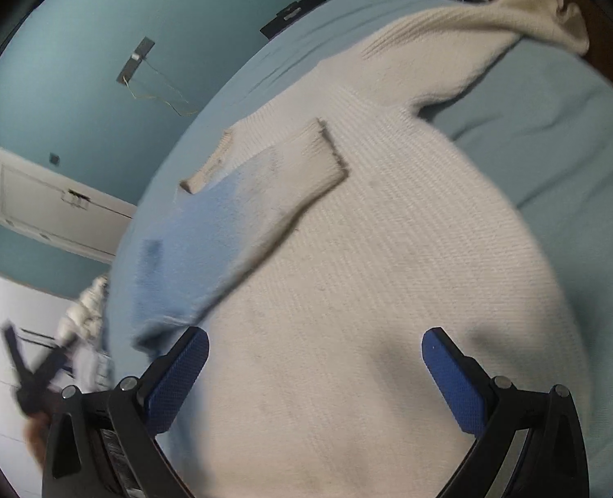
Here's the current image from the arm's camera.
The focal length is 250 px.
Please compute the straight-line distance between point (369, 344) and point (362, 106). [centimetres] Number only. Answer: 24.0
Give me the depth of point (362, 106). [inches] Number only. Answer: 9.6
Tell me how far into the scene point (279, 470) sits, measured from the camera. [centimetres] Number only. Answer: 16.3
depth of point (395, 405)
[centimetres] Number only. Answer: 13.8
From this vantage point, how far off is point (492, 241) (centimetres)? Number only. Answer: 13.3
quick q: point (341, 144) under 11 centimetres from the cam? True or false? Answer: False.
